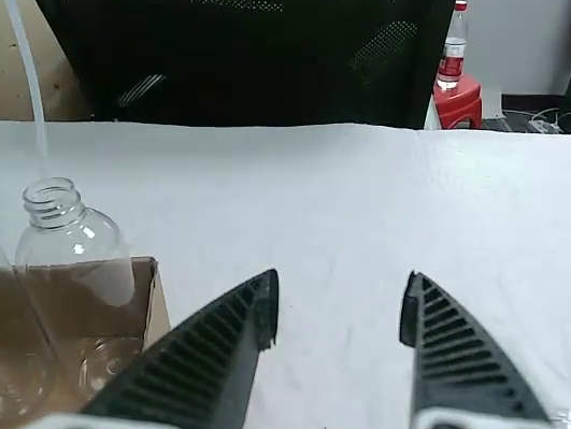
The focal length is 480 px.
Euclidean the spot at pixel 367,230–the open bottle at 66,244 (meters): 0.20
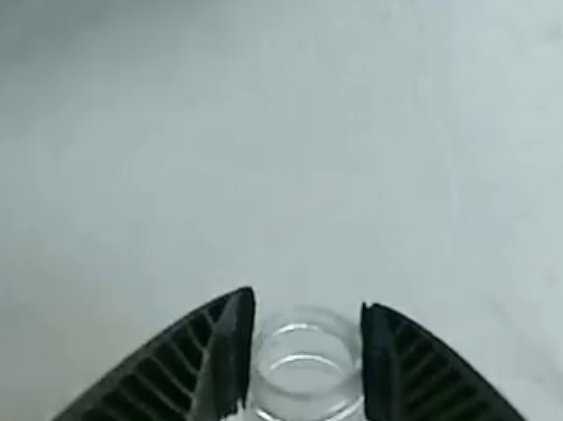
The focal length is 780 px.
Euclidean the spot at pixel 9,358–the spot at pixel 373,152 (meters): 0.19
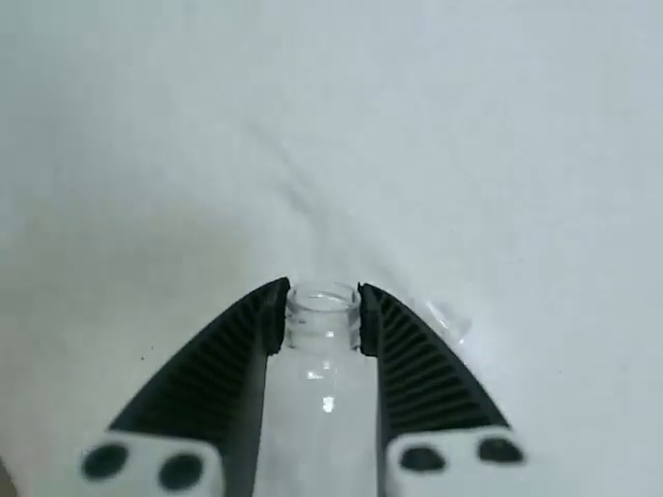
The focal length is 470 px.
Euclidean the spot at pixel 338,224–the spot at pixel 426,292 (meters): 0.05
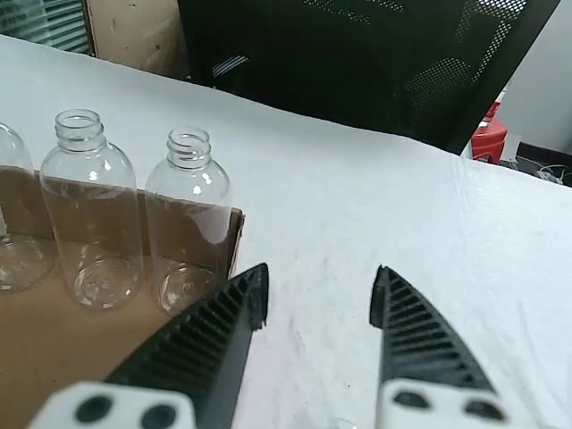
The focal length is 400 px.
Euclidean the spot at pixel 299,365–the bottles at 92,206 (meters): 0.14
